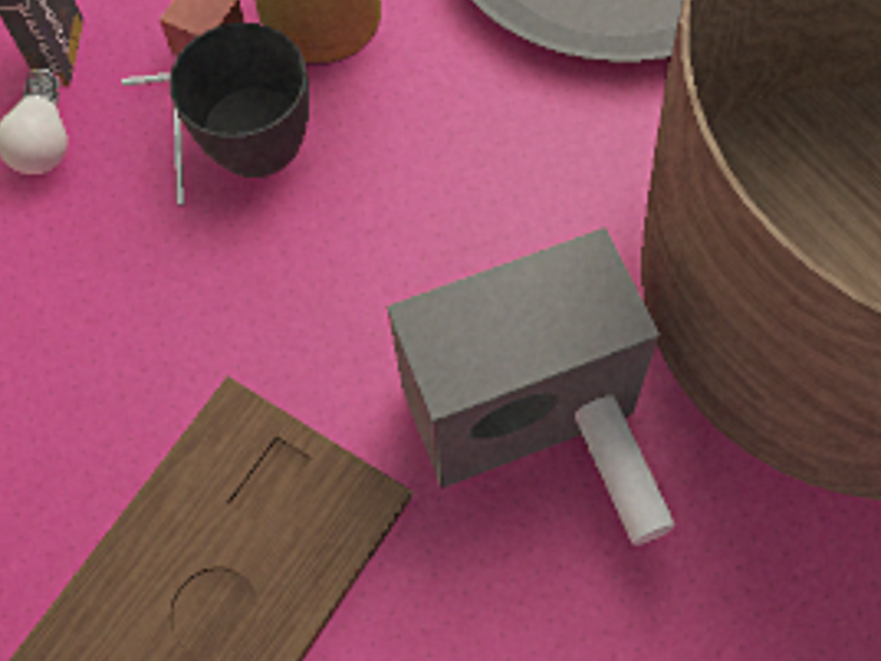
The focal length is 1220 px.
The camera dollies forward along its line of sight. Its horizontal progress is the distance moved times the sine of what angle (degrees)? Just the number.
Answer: 23
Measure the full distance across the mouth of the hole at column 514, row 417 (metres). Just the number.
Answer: 0.032
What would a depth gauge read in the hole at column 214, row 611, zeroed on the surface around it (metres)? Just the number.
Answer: 0.003
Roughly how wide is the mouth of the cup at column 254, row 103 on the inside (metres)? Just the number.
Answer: 0.051
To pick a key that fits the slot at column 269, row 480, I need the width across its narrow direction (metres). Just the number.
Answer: 0.016
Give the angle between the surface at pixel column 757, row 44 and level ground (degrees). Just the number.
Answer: 87
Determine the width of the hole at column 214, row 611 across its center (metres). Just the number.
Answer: 0.031
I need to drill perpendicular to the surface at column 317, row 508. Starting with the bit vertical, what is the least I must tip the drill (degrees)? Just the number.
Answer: 0
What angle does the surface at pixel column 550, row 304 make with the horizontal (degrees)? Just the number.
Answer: 0
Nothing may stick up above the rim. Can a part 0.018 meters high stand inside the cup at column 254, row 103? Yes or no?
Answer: Yes.
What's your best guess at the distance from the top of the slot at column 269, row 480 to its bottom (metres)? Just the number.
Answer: 0.004
